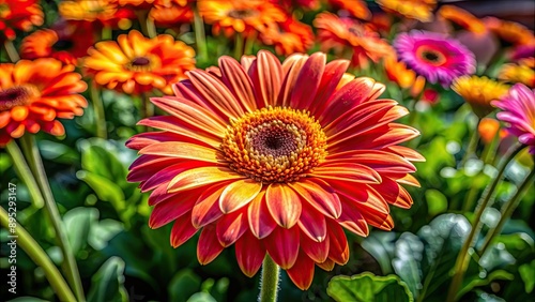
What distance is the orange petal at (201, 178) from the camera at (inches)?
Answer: 11.6 in
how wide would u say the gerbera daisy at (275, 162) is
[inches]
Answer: 4.0 in
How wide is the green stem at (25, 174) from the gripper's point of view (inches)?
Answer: 0.2 in
